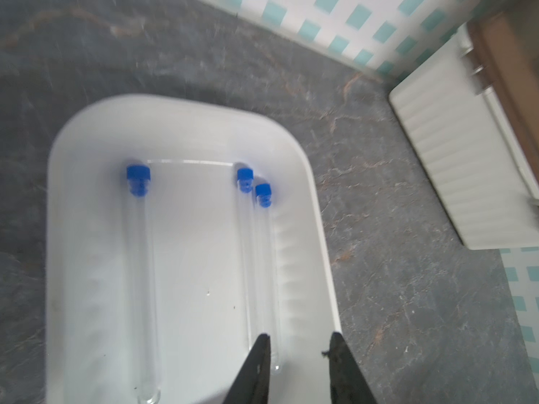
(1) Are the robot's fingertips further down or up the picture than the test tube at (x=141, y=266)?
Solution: In the picture, the robot's fingertips appear further down.
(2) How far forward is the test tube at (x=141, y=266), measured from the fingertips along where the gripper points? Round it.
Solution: Around 8 cm forward.
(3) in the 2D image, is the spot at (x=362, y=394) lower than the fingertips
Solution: Yes.
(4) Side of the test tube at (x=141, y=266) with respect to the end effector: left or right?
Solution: Left, I think.
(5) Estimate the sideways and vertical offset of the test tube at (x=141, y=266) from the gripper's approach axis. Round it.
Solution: The gripper should go 11 cm left and 3 cm down.
